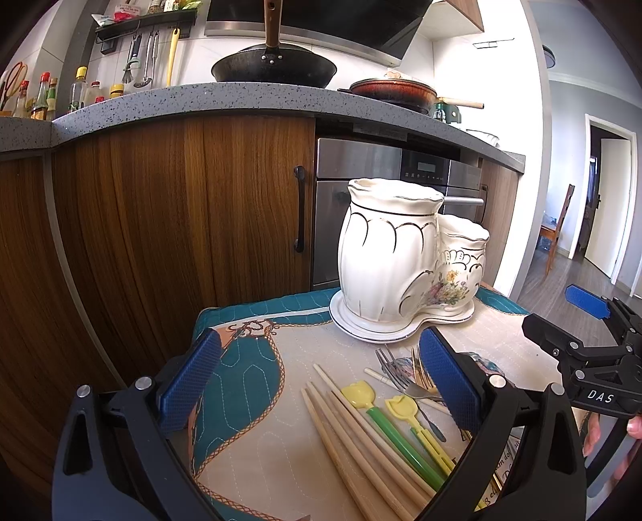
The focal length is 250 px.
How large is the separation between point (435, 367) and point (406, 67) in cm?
144.1

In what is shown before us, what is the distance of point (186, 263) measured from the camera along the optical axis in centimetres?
36.7

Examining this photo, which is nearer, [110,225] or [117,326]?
[110,225]

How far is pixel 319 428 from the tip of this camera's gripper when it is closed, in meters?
0.089

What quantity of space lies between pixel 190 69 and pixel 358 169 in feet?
2.509

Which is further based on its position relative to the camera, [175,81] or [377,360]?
[175,81]

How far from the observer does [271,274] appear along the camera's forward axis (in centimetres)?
44.8

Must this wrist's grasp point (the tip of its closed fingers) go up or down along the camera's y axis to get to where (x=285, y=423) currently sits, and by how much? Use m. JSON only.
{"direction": "down", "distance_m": 0.084}

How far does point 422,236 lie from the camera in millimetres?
180

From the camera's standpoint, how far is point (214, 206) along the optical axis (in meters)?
0.355

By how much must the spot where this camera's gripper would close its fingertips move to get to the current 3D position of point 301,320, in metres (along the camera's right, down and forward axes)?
(-0.018, 0.028, 0.135)

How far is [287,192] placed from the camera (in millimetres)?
400

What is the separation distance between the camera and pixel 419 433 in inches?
5.51

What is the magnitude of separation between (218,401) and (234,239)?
280mm

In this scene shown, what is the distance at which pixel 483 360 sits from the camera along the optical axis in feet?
0.670

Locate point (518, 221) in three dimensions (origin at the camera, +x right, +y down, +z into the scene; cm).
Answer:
(93.7, -19.4, 86.1)

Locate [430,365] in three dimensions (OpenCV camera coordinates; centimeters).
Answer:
(5.0, 4.6, 9.5)

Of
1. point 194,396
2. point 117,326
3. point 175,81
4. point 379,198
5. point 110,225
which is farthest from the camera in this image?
point 175,81

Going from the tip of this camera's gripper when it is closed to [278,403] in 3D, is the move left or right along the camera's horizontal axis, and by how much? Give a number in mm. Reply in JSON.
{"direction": "left", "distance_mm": 30}

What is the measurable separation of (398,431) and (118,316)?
46.4 cm

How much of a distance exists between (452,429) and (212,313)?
0.278m

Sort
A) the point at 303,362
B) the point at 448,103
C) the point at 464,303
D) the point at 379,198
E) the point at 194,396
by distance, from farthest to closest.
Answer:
1. the point at 448,103
2. the point at 464,303
3. the point at 303,362
4. the point at 379,198
5. the point at 194,396

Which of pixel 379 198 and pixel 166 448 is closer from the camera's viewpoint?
pixel 166 448

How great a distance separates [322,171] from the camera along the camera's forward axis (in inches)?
16.23

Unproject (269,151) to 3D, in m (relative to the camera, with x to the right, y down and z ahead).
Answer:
(-0.076, -0.177, 0.359)

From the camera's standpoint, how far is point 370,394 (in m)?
0.179

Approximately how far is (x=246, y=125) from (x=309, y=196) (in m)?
0.164
